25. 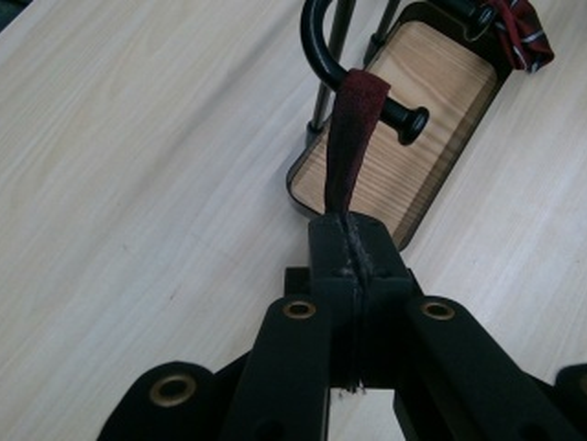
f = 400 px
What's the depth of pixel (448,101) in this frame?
32.1 cm.
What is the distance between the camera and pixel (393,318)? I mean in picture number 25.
8.3 cm.
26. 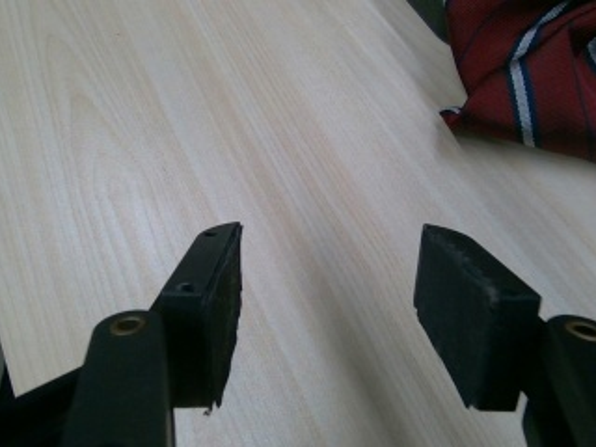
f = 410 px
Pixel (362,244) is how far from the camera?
16.2 cm.
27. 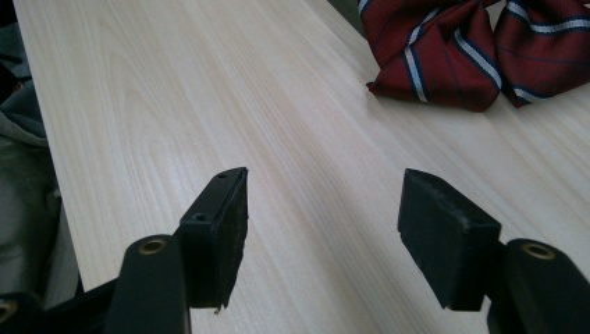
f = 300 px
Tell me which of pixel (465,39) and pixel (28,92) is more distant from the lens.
Pixel (28,92).
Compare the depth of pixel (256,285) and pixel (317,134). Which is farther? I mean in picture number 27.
Pixel (317,134).
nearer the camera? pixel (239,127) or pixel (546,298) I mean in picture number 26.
Pixel (546,298).
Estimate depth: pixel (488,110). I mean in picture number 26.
14.8 cm.
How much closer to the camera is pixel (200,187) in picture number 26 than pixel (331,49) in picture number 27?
3.0 cm.
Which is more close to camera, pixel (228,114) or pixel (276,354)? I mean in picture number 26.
Pixel (276,354).
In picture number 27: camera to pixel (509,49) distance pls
15.7 cm.
